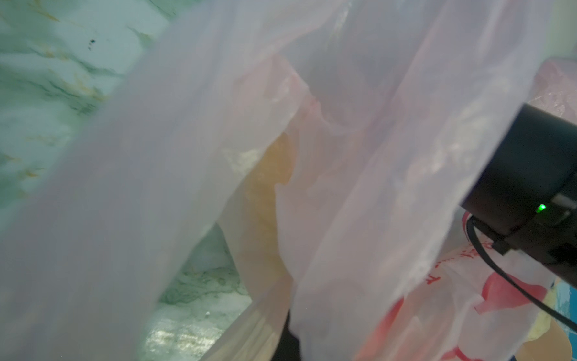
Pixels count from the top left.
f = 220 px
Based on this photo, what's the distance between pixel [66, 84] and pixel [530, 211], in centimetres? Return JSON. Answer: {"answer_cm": 20.7}
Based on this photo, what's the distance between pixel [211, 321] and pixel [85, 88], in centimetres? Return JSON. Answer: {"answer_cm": 14.0}
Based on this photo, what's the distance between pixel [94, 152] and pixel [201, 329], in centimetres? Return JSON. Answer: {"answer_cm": 11.1}
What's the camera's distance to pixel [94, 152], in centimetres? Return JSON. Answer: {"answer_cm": 11.6}
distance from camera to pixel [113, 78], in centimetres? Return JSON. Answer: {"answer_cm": 12.0}
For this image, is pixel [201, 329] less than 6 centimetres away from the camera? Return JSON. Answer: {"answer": false}
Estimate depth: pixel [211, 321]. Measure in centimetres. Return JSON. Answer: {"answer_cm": 14.5}
